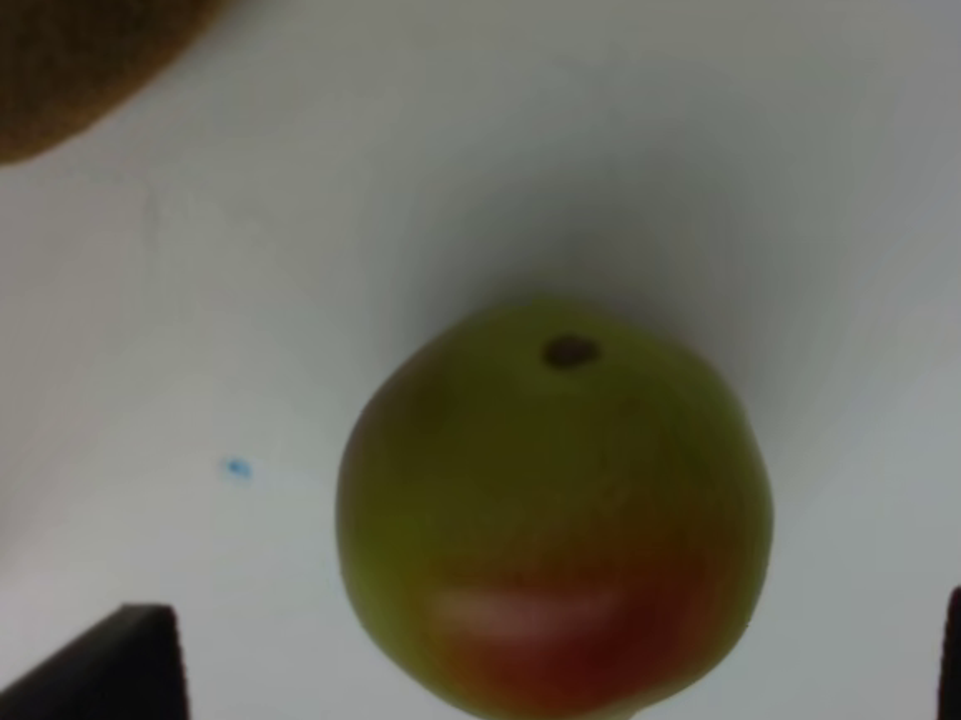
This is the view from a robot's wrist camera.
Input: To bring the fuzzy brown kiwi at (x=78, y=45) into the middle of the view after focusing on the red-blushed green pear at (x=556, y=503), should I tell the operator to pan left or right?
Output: left
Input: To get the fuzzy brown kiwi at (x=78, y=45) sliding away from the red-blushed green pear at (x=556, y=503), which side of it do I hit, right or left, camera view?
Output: right
